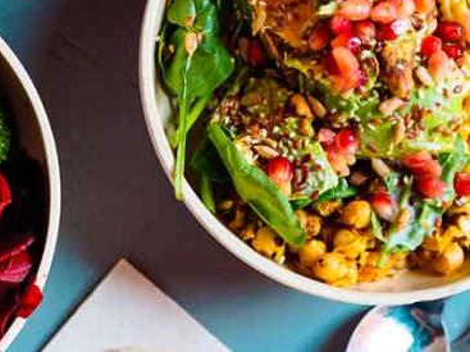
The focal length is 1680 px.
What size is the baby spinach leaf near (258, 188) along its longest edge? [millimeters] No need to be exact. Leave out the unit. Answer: 56
